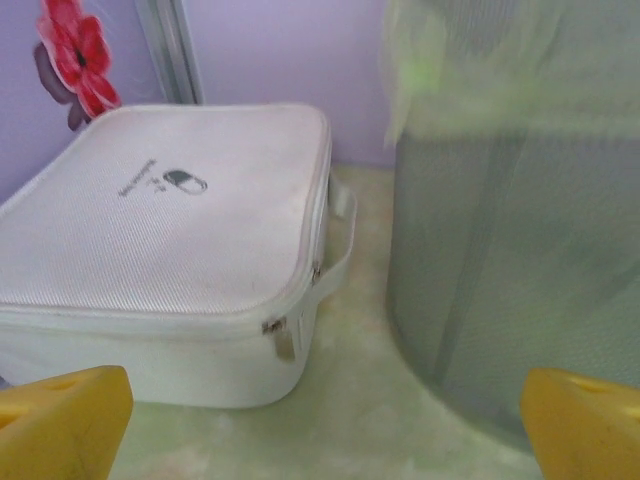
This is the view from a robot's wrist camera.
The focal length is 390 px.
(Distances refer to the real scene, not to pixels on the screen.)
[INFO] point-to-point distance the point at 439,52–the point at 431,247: 99 millimeters.
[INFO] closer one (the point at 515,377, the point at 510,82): The point at 510,82.
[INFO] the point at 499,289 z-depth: 168 millimeters.
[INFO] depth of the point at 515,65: 106 millimeters.
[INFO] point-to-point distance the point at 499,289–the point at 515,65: 95 millimeters.
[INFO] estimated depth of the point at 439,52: 124 millimeters.
